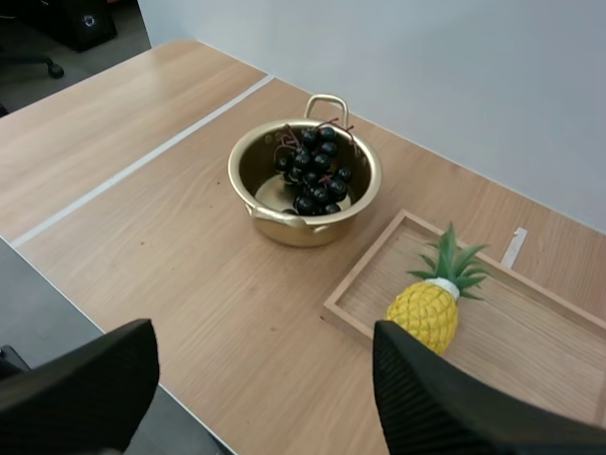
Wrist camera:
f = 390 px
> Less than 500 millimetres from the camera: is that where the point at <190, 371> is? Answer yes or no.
Yes
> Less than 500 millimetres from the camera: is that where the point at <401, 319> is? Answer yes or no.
Yes
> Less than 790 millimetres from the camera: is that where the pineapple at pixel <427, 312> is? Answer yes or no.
Yes
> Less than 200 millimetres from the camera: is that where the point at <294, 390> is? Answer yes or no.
No
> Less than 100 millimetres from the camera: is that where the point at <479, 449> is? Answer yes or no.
Yes
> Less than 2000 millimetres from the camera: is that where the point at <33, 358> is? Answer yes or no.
Yes
